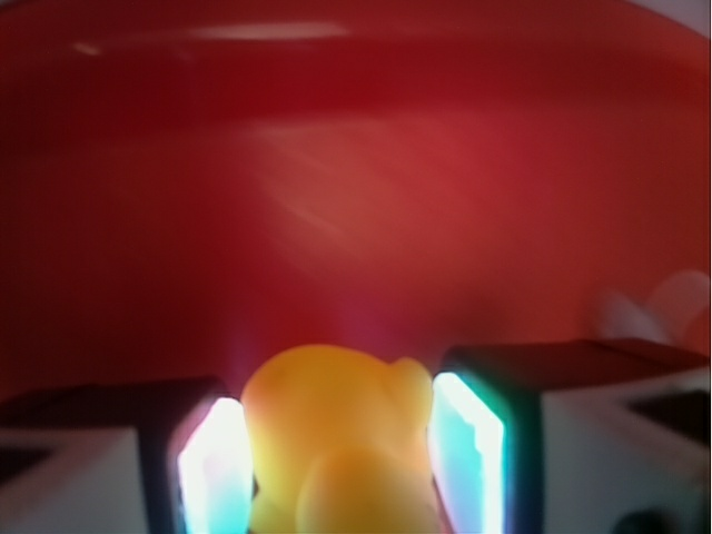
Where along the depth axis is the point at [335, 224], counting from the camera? about 9.3 centimetres
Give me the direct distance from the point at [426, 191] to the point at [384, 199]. about 1.1 centimetres
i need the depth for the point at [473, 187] about 9.6 centimetres
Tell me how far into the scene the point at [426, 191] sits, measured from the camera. about 9.5 centimetres
